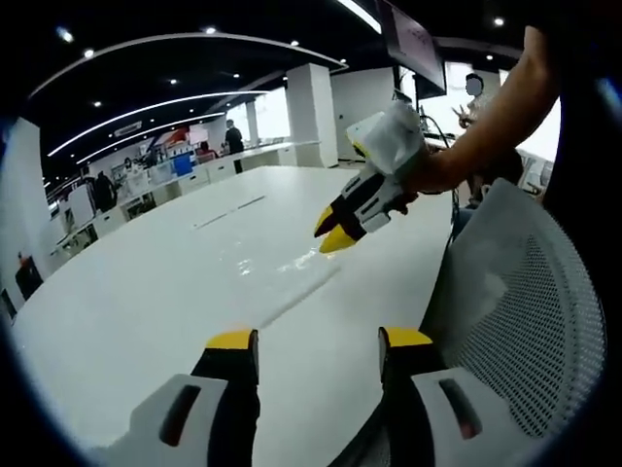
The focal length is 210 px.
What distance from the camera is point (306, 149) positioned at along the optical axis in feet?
13.071

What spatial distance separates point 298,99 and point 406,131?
463.3 centimetres

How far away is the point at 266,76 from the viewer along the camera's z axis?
13.266ft

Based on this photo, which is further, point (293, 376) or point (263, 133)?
point (263, 133)

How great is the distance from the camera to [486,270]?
0.181m

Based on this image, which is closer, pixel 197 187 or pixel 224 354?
pixel 224 354

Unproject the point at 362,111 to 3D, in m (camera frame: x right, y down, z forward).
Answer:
(1.105, -2.868, 4.160)

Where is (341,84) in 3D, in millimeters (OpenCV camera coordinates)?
(637, -3711, 4129)

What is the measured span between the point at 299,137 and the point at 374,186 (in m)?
4.483

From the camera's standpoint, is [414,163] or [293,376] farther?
[414,163]

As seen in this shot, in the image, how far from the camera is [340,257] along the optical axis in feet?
1.149

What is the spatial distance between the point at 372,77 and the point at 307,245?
4.995 meters

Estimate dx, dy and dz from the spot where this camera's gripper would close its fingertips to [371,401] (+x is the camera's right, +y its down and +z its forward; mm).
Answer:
(55, 106, 15)

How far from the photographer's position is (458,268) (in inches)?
10.04

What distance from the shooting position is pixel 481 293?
16.8 centimetres

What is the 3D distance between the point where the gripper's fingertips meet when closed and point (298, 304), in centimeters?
15.1

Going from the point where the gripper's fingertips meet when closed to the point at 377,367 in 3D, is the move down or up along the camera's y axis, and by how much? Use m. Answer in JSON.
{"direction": "down", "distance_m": 0.087}

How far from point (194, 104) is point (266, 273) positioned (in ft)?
21.890

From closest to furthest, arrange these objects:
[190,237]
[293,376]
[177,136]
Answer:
1. [293,376]
2. [190,237]
3. [177,136]

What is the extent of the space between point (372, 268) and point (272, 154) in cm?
312.8

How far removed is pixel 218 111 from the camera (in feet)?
16.952

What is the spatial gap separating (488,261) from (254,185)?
2.931 ft

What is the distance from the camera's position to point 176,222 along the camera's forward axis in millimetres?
609

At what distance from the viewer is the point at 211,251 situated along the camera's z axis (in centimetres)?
40.9

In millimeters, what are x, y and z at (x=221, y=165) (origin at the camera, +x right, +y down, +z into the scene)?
(-1181, -838, 2276)

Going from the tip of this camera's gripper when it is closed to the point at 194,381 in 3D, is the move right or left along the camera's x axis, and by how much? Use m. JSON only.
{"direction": "left", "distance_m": 0.042}

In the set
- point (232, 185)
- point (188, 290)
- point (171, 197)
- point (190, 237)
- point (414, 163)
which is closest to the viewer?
point (414, 163)
